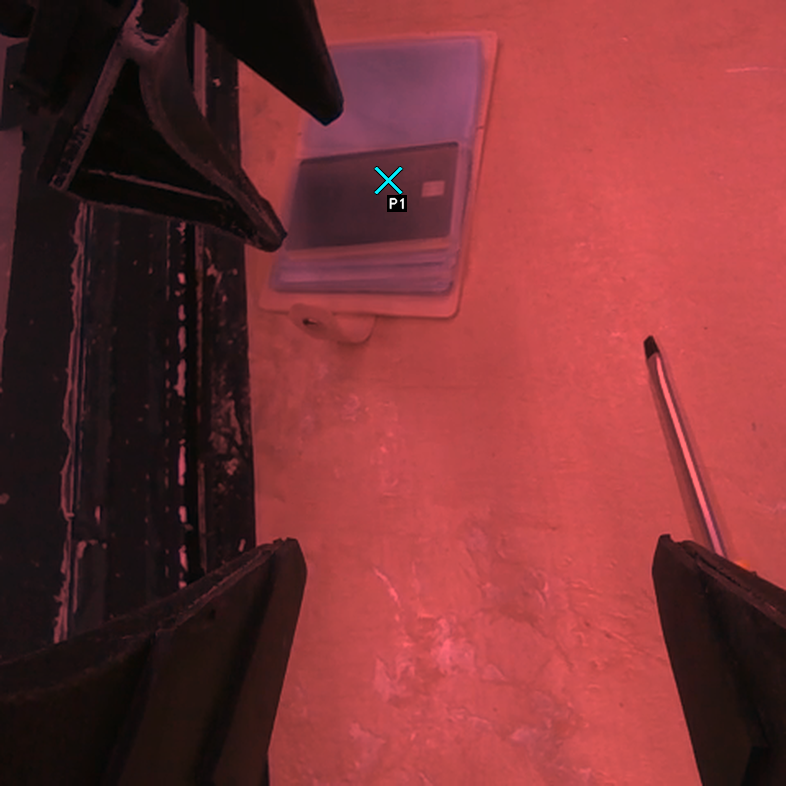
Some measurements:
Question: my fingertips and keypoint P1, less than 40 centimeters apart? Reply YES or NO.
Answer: YES

